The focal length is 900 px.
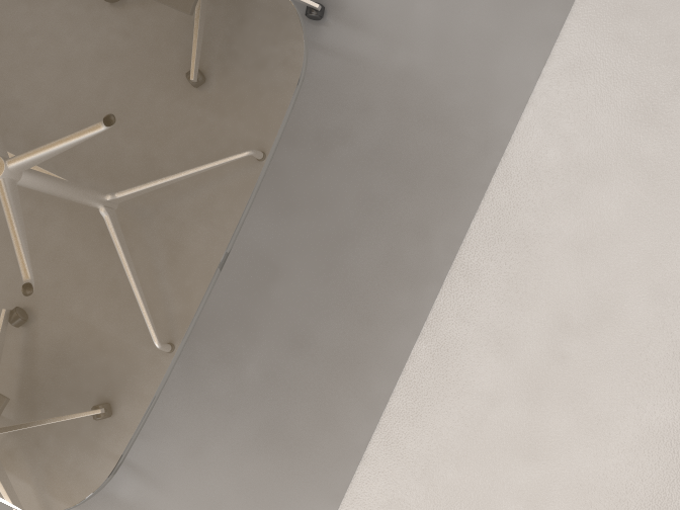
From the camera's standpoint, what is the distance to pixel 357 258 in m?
2.69

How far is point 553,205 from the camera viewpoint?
2.57m

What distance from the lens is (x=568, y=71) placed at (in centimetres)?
260

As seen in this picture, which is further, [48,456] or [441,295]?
[441,295]

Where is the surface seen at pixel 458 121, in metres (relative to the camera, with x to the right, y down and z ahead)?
(0.35, -0.40, 2.65)

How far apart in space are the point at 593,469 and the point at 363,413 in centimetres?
67

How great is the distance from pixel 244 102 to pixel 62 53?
47 centimetres

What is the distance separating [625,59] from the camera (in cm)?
256

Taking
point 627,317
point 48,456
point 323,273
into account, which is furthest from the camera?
point 323,273

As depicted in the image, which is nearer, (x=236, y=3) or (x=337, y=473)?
(x=236, y=3)

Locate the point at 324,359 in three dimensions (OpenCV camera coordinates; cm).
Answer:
(-5, 31, 268)

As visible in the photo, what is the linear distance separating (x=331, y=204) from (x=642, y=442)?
1.13 meters

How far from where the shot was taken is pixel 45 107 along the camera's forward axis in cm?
215

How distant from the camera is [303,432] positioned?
8.78 feet

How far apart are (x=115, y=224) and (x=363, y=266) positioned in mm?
837

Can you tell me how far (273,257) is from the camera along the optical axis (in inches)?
108

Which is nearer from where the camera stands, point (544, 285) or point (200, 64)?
point (200, 64)

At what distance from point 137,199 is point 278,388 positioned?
86 centimetres

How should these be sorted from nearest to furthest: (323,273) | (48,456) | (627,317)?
(48,456)
(627,317)
(323,273)

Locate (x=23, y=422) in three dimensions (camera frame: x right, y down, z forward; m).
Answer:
(-0.71, 0.38, 2.09)

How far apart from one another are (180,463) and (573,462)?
45.7 inches

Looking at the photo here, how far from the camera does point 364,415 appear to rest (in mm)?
2638

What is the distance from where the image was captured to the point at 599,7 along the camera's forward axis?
2594 millimetres
